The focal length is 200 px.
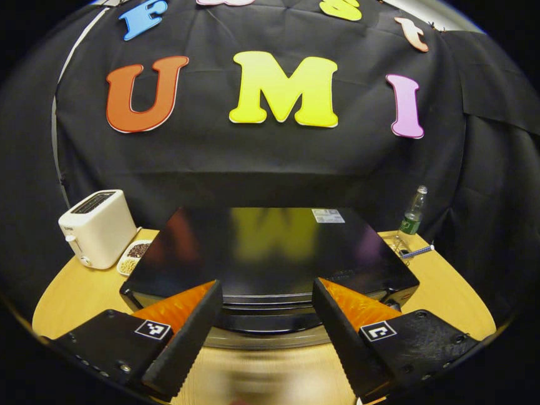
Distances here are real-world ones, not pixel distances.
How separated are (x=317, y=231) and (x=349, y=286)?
105 millimetres

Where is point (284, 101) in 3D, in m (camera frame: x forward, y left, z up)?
(0.536, -0.042, 0.350)

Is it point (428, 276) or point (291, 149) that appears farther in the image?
point (291, 149)

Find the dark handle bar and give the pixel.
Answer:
[269,321]

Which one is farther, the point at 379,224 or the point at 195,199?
the point at 379,224

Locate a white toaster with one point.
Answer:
(97,229)

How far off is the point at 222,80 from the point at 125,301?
63.9 cm

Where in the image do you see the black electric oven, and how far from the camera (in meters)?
(275, 251), 0.216 meters

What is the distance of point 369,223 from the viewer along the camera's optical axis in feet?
2.32

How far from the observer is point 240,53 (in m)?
0.45

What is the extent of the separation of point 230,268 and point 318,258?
0.09 metres

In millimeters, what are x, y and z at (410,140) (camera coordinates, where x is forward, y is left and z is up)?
(579, -527, 265)

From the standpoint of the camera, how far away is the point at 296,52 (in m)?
0.47

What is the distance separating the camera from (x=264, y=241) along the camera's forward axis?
233 mm

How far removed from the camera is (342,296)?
11.1cm

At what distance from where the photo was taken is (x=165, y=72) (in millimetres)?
436

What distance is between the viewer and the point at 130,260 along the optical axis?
37.1 centimetres

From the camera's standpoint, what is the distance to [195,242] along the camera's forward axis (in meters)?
0.22

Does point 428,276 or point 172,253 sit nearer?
point 172,253

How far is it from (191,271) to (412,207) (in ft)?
1.79

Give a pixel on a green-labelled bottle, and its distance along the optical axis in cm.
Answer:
(412, 214), 44.2 cm
